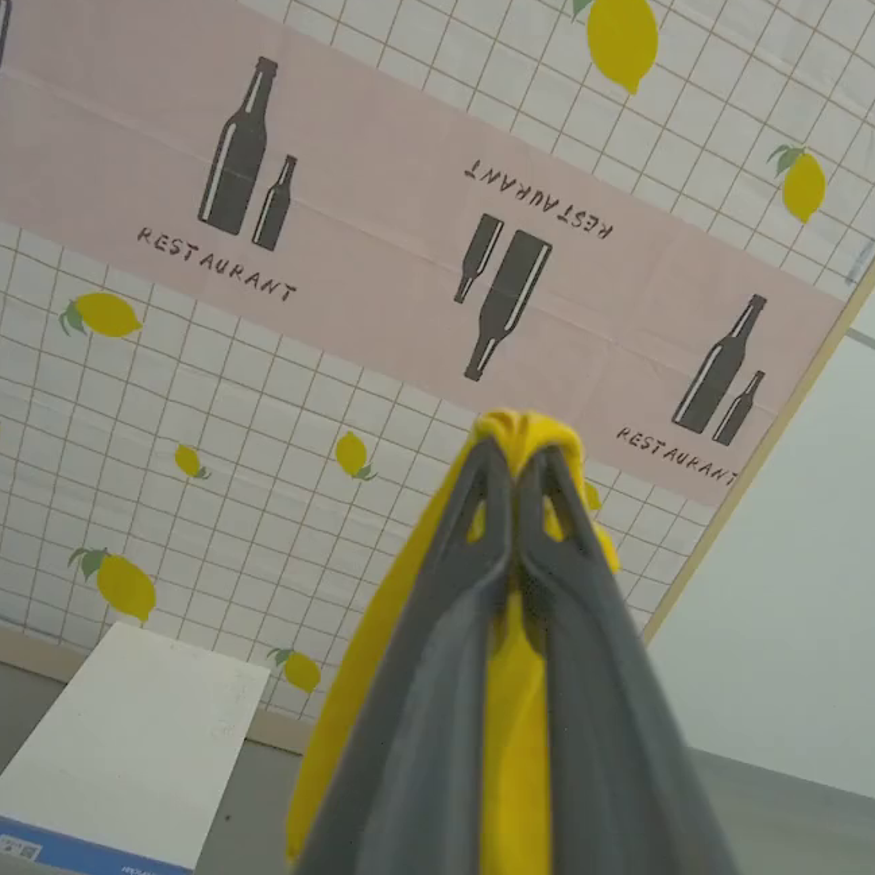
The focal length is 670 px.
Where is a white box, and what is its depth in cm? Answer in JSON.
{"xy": [100, 802], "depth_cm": 68.4}
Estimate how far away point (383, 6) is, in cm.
65.6
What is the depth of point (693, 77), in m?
0.696
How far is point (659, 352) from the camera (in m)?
0.802
